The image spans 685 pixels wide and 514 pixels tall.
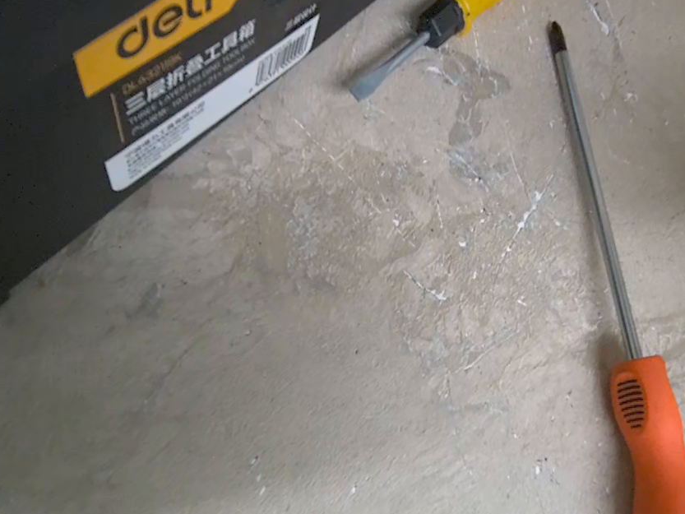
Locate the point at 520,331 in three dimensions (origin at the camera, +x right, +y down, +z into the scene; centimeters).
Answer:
(7.2, 2.8, 21.1)

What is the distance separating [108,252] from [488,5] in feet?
0.57

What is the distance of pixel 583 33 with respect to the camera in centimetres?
26.0

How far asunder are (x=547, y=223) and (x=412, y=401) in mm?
93

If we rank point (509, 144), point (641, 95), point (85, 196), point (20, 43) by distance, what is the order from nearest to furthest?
1. point (20, 43)
2. point (85, 196)
3. point (509, 144)
4. point (641, 95)

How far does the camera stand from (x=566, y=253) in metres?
0.22

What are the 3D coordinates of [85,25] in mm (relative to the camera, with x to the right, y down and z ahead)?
(-44, -38, 114)

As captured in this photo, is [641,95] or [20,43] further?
[641,95]

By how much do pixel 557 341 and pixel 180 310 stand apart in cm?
14.1

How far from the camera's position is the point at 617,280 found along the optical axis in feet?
0.69

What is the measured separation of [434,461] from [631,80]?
19.6 cm

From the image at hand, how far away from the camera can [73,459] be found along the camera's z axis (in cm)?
17.8

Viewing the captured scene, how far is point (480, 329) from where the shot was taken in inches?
8.21

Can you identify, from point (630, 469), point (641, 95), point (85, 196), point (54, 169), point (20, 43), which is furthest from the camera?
point (641, 95)

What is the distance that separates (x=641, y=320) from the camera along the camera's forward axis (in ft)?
0.72

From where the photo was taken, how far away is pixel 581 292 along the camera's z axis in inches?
8.65

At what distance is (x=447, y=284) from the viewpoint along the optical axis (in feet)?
0.69

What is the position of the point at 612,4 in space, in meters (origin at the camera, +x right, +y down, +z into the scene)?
(0.135, -0.117, 0.268)

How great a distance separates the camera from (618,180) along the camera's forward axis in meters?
0.24

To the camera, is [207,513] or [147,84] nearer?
[147,84]

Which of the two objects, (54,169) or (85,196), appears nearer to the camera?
(54,169)

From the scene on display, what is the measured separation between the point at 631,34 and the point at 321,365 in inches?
8.54

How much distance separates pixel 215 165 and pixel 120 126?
5.3cm
